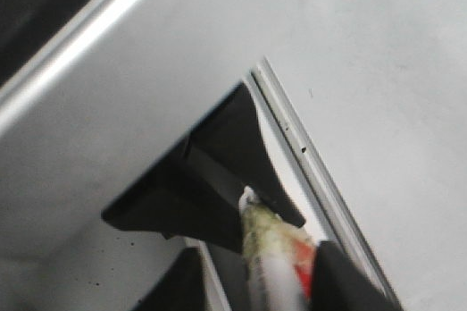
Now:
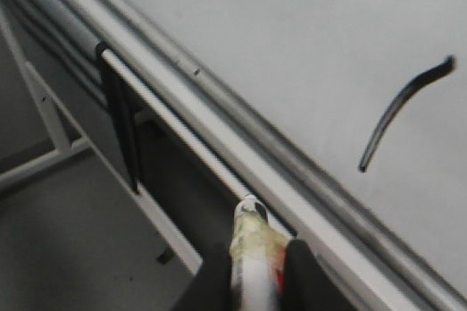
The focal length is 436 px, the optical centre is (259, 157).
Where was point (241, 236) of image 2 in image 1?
moved
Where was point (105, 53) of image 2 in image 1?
hidden
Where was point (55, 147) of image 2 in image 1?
hidden
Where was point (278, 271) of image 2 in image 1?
on the gripper
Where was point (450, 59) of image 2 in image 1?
out of view
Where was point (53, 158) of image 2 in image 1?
hidden
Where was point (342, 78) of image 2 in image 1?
out of view
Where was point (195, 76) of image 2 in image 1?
[297, 153]
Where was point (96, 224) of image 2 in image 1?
hidden
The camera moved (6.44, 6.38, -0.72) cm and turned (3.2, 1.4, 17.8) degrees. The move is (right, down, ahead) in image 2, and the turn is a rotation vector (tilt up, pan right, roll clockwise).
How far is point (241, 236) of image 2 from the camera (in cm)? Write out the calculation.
Same point in image 1: it moved, so can't triangulate
Estimated depth ≈ 13.7 cm
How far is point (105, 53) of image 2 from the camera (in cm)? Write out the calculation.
Same point in image 1: hidden, so can't triangulate
Estimated depth ≈ 46.9 cm
